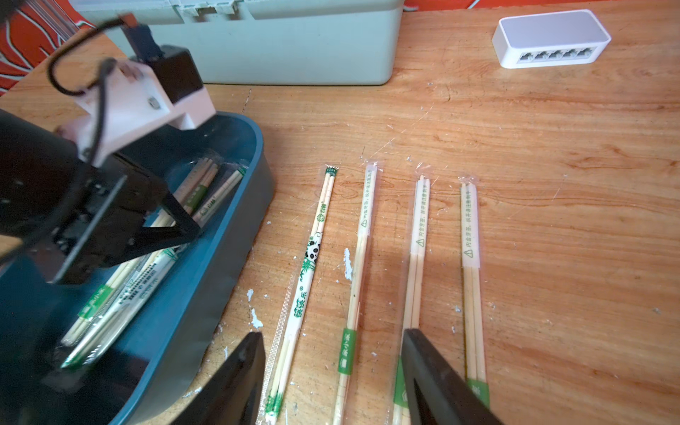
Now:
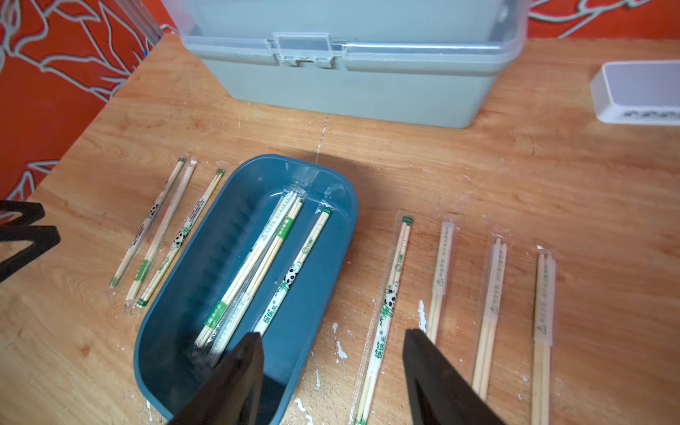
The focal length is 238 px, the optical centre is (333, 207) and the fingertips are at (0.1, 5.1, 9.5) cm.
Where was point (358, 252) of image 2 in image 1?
[279, 210]
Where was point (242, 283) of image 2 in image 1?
[137, 261]
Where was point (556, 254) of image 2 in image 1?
[477, 182]
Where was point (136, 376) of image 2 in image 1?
out of view
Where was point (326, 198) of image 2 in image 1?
[242, 158]
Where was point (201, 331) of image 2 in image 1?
[73, 324]
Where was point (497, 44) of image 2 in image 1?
out of view
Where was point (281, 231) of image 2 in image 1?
[191, 199]
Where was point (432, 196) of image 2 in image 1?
[357, 146]
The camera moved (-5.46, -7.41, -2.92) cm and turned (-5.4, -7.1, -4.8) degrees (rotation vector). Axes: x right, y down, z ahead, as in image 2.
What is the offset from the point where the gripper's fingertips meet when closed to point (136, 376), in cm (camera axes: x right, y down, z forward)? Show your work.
In image 1: out of view, so can't triangulate
Depth ≈ 21.3 cm
Right of the camera ≈ -17.6 cm
Down from the camera ≈ 14.2 cm
From the fingertips = (right, down, depth) - fingertips = (-17.6, 14.2, 21.3) - (0.1, 5.1, 9.5) = (-17.7, 9.1, 11.8) cm
Would closing now pinch that exact spot? no
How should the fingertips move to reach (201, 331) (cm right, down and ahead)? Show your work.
In image 1: (73, 324)
Lens distortion: small
With the camera's turn undone = (73, 324) rotated by (5.4, 7.1, 4.8) degrees = (131, 269)
Parallax in x = 131 - 201 = -70 px
Pixels from centre = 131 - 333 = -202 px
Depth = (focal length · move right - pixels from centre · move ahead) / parallax = (238 · (-5.46) - (-202) · (-2.92)) / (-70) = (-1299.48 - 589.84) / (-70) = -1889.32 / (-70) = 27.0 cm
Right of the camera ≈ -14.9 cm
Down from the camera ≈ 13.1 cm
From the fingertips = (right, down, depth) - fingertips = (-14.9, 13.1, 27.0) - (0.1, 5.1, 9.5) = (-15.0, 8.0, 17.5) cm
Would closing now pinch that exact spot? no
